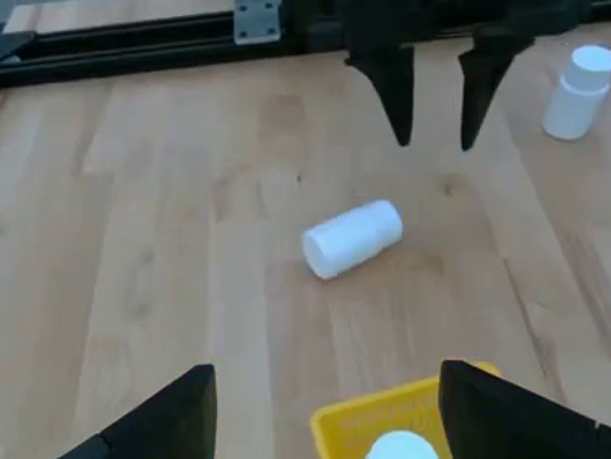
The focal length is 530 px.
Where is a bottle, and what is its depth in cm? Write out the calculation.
Position in the image: (584, 85)
Edge pixels: (558, 81), (601, 103)
Span in the image = √((601 − 558)² + (103 − 81)²) = 48 px
True span ≈ 4.1 cm
Distance from the camera = focal length × true span ÷ span in the image = 530 × 4.1 ÷ 48 = 45.3 cm
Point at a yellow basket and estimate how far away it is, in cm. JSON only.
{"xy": [399, 409], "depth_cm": 34.4}
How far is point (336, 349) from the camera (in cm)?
38.8
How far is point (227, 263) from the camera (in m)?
0.442
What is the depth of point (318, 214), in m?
0.463
